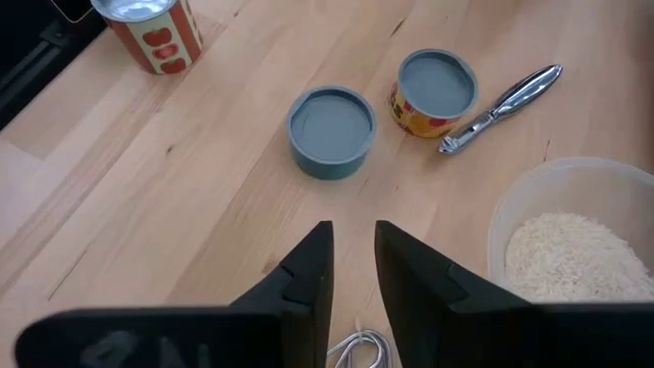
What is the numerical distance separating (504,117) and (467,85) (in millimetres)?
55

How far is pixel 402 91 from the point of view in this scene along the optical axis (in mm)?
251

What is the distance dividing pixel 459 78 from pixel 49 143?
1.072ft

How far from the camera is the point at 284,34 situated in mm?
304

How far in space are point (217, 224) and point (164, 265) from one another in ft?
0.147

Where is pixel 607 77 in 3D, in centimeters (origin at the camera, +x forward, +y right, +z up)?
(31.1, 26.8, 10.1)

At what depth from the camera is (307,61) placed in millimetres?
295

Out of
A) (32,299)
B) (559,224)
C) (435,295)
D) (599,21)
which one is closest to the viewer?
(435,295)

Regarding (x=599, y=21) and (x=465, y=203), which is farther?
(x=599, y=21)

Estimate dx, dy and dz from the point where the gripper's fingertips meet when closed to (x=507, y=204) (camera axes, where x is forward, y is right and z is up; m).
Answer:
(0.111, 0.111, 0.004)

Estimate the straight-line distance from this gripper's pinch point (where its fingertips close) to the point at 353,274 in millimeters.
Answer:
136

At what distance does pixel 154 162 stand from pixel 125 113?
0.052 meters

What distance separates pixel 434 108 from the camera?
0.827ft

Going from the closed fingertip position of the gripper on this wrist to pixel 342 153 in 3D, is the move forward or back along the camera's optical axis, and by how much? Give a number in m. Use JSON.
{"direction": "forward", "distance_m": 0.129}

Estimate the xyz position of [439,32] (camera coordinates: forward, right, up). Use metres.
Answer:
(0.317, 0.110, 0.145)

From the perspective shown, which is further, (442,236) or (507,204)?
(442,236)

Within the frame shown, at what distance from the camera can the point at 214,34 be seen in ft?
0.982

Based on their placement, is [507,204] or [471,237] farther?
[471,237]

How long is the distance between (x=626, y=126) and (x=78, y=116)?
0.471 m

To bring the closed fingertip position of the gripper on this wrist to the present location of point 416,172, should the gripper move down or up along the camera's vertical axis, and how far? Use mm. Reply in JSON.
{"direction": "up", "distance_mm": 27}

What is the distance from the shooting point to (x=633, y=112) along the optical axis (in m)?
0.299

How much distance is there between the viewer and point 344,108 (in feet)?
0.821

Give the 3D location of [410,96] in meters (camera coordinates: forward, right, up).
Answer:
(0.254, 0.065, 0.067)

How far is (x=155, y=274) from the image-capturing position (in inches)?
8.99

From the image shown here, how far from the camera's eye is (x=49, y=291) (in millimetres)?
221

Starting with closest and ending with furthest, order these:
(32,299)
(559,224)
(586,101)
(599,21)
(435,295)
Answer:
(435,295) → (32,299) → (559,224) → (586,101) → (599,21)

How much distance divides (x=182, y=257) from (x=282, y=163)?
0.328ft
